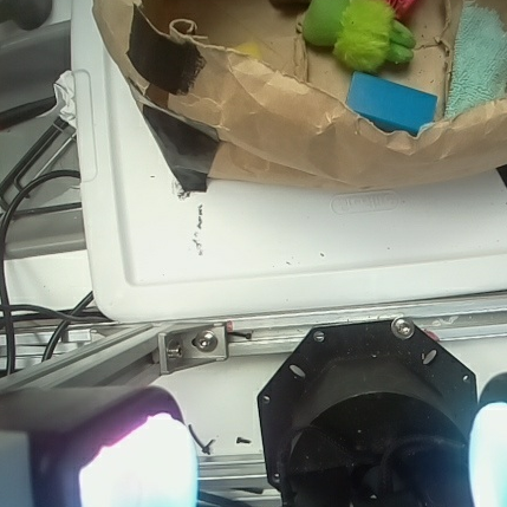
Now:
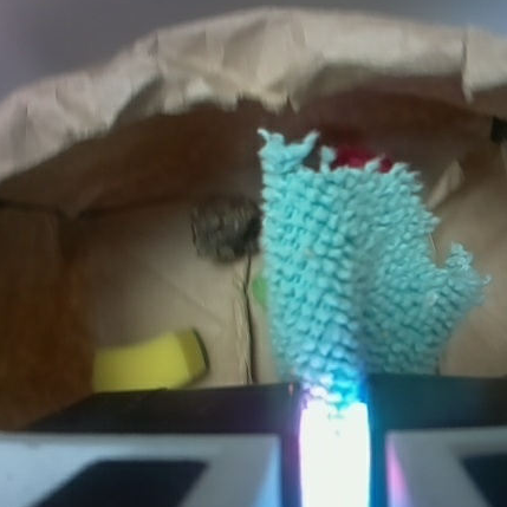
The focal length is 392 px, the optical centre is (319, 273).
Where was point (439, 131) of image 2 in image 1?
out of view
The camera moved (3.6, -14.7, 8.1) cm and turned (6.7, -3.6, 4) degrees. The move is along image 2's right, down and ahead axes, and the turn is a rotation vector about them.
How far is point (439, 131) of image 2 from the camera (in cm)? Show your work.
In image 1: out of view, so can't triangulate
Depth by eye ≈ 20.4 cm
